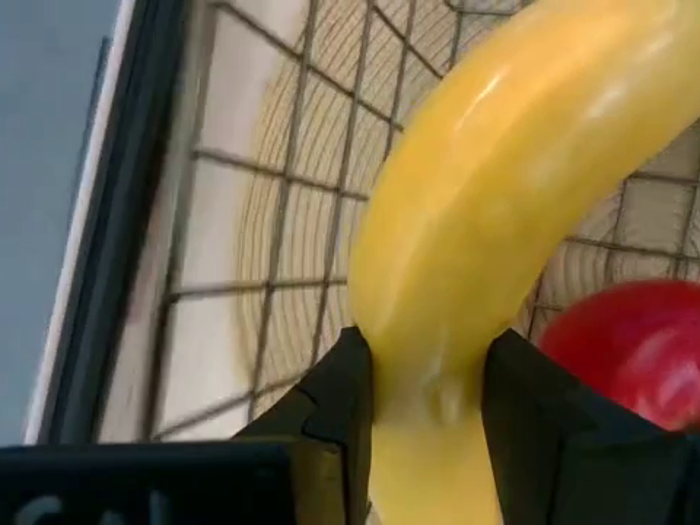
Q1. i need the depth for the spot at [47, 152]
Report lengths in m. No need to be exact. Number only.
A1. 1.37

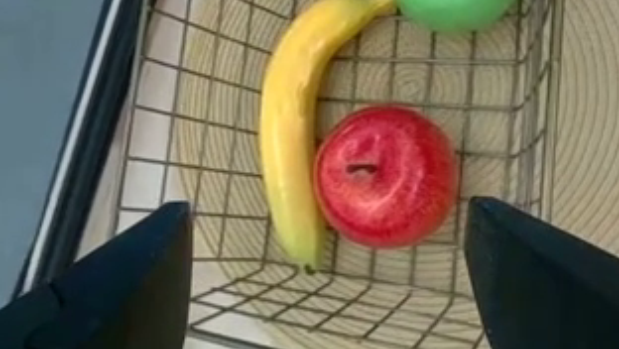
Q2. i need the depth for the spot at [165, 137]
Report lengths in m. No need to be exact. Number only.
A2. 0.49

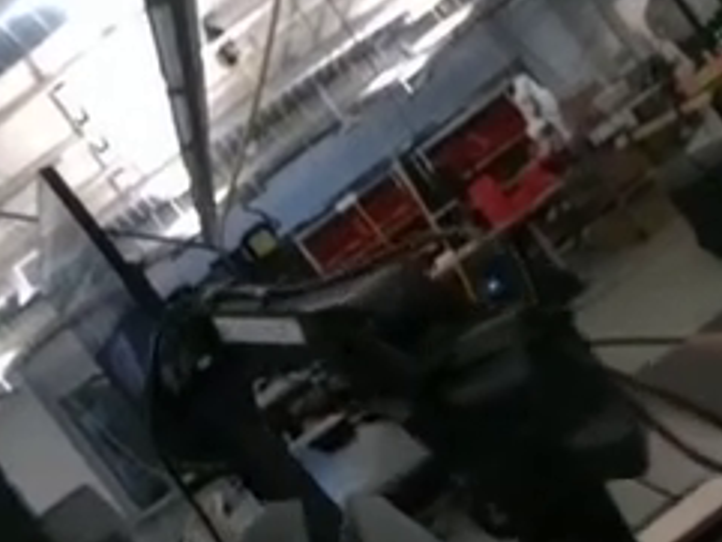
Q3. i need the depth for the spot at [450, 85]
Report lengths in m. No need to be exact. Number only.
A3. 5.88

